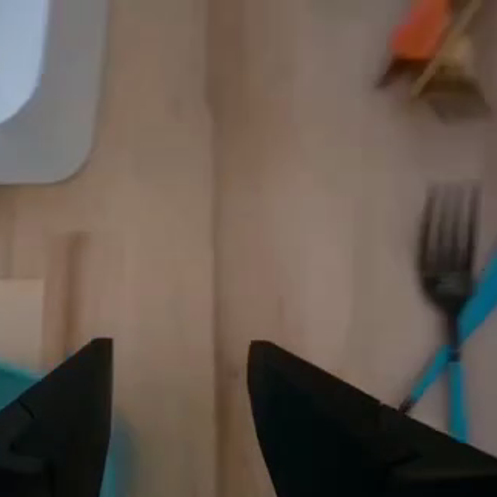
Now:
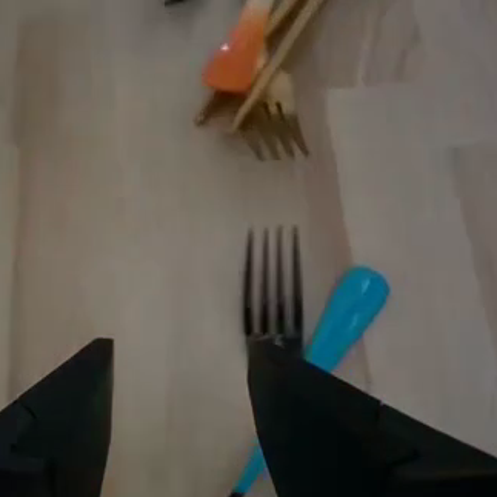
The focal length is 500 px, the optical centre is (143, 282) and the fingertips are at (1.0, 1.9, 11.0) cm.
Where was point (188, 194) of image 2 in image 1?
[370, 153]
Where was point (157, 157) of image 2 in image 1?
[340, 120]
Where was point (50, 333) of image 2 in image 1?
[245, 268]
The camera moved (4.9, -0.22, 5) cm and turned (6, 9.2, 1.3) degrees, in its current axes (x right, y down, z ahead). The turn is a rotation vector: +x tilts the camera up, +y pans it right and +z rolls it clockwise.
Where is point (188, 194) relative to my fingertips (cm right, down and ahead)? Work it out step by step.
In image 1: (370, 153)
Lens distortion: small
Without the rotation = (370, 153) rotated by (-6, -9.2, -1.3) degrees = (273, 209)
Shift in x = 273 − 188 = 85 px
Pixels from centre = 273 − 143 = 130 px
Depth = (focal length × move right − pixels from centre × move ahead) ÷ shift = (500 × 4.9 − 130 × 5) ÷ 85 = (2450 − 650) ÷ 85 = 1800 ÷ 85 = 21.2 cm
Right of the camera = (x − centre x) × depth ÷ focal length = (188 − 143) × 21.2 ÷ 500 = 1.9 cm
Down from the camera = (y − centre y) × depth ÷ focal length = (194 − 282) × 21.2 ÷ 500 = -3.7 cm
From the fingertips = (right, down, depth) − fingertips = (1.9, -3.7, 21.2) − (1.0, 1.9, 11.0) = (0.9, -5.6, 10.2) cm
Would closing now pinch that exact spot? no
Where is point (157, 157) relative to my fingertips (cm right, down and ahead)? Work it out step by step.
In image 1: (340, 120)
Lens distortion: small
Without the rotation = (340, 120) rotated by (-6, -9.2, -1.3) degrees = (245, 179)
Shift in x = 245 − 157 = 88 px
Pixels from centre = 245 − 143 = 102 px
Depth = (focal length × move right − pixels from centre × move ahead) ÷ shift = (500 × 4.9 − 102 × 5) ÷ 88 = (2450 − 510) ÷ 88 = 1940 ÷ 88 = 22.0 cm
Right of the camera = (x − centre x) × depth ÷ focal length = (157 − 143) × 22.0 ÷ 500 = 0.6 cm
Down from the camera = (y − centre y) × depth ÷ focal length = (157 − 282) × 22.0 ÷ 500 = -5.5 cm
From the fingertips = (right, down, depth) − fingertips = (0.6, -5.5, 22.0) − (1.0, 1.9, 11.0) = (-0.4, -7.4, 11.0) cm
Would closing now pinch that exact spot? no
